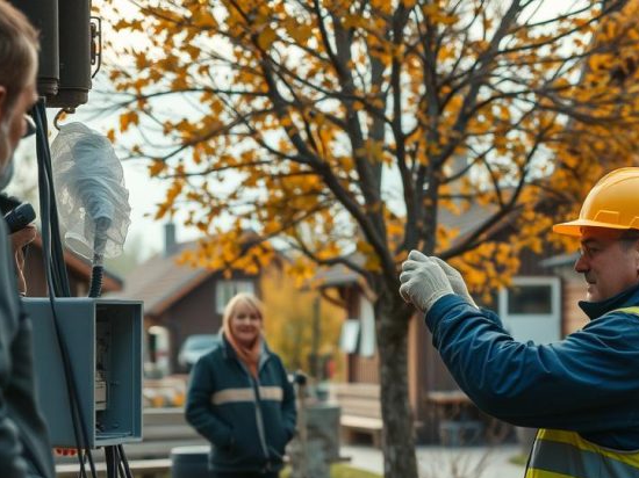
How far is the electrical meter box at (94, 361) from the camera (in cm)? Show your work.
Edges: (73, 297), (73, 447)
Physical size ≈ 36.2 cm
Size in the image = 447 − 297 = 150 px
Focal length ≈ 1250 px
Distance from the camera = focal length × physical size / size in the image = 1250 × 36.2 / 150 = 301.7 cm
